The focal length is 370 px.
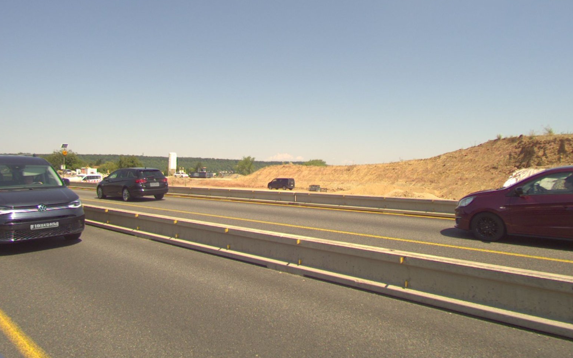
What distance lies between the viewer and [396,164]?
57601 mm

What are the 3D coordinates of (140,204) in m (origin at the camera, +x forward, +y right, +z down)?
(15.38, -6.09, 1.05)

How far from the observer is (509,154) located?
1538 inches

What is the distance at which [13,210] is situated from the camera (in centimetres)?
748

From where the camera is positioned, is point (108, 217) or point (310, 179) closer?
point (108, 217)

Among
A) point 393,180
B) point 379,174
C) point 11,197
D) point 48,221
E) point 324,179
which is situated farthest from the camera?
point 324,179

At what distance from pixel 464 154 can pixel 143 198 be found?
4336 centimetres

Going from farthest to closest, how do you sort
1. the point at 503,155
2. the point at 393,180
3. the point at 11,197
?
the point at 393,180 > the point at 503,155 > the point at 11,197

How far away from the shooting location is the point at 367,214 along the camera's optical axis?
11.5m

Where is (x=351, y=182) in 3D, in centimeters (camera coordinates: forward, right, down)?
(6042, 1046, 52)

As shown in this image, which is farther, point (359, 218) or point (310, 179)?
point (310, 179)

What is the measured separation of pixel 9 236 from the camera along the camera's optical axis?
7.71 m

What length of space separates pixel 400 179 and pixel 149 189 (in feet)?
142

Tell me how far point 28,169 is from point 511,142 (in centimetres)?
4623

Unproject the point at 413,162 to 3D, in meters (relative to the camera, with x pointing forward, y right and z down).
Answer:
(55.39, 18.89, -2.44)

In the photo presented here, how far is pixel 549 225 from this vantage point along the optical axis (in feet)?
22.2

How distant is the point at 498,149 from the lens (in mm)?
42924

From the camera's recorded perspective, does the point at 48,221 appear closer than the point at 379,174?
Yes

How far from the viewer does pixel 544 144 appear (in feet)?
118

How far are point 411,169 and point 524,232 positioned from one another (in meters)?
48.8

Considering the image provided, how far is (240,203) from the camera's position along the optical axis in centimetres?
1521

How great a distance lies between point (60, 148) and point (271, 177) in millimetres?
46221

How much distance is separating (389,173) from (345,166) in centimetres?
1100
